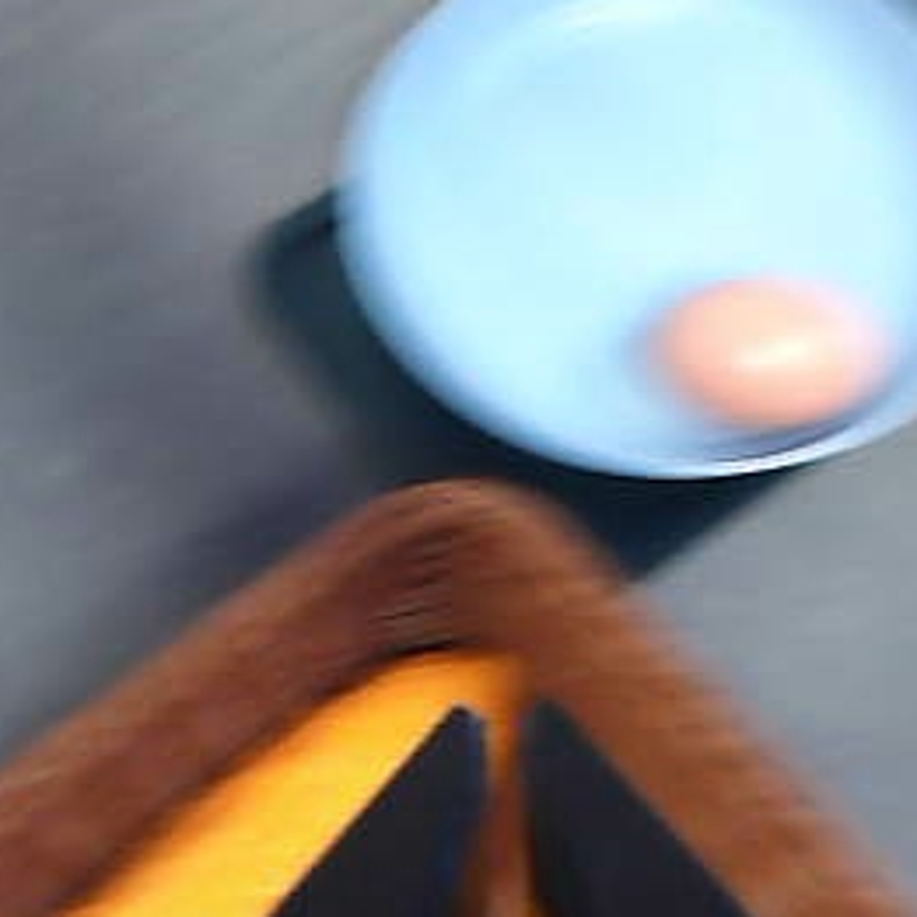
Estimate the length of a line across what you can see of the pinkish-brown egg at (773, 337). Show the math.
True span ≈ 4.3 cm
Endpoints: (773, 278), (773, 428)
Span in pixels = 428 - 278 = 150 px
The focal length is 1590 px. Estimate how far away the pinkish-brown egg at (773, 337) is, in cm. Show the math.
Depth = focal length · true span / span in pixels = 1590 · 4.3 / 150 = 45.6 cm
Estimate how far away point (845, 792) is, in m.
0.431
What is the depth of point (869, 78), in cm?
52.8
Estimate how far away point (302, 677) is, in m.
0.411
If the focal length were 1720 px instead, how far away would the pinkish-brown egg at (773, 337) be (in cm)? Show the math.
Depth = focal length · true span / span in pixels = 1720 · 4.3 / 150 = 49.3 cm
